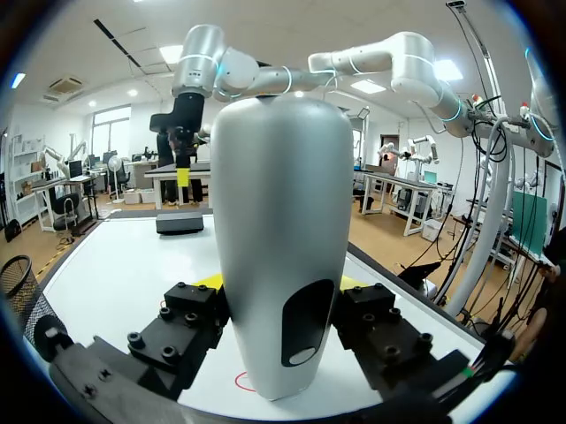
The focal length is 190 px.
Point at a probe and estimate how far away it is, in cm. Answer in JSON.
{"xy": [281, 222], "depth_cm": 6.2}
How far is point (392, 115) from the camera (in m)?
4.459
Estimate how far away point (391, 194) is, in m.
4.878
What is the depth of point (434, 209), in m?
3.467
